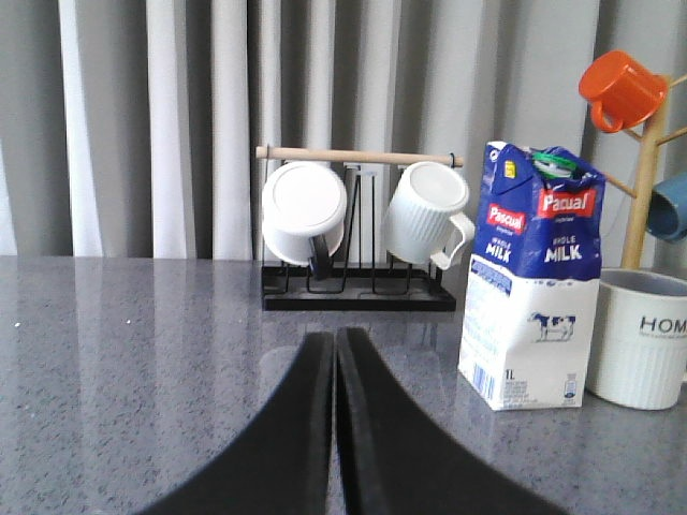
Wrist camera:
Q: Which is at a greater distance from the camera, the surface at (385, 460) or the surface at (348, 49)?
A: The more distant is the surface at (348, 49).
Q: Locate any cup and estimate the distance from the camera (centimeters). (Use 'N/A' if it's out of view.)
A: (644, 338), 40.9 centimetres
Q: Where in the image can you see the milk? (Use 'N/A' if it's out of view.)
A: (534, 281)
